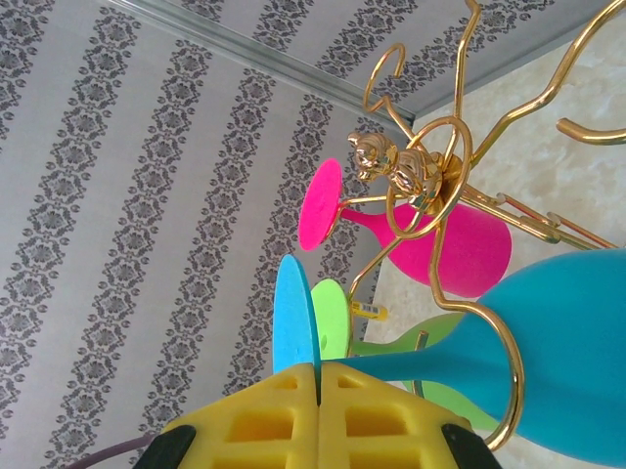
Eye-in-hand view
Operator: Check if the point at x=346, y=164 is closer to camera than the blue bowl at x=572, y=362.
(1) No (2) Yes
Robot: 1
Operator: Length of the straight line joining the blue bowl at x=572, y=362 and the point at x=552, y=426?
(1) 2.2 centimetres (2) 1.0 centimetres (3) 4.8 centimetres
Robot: 1
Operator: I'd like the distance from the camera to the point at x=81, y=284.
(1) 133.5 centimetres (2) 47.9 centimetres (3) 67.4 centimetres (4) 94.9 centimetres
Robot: 3
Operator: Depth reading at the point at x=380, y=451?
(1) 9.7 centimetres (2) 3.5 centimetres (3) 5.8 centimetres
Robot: 3
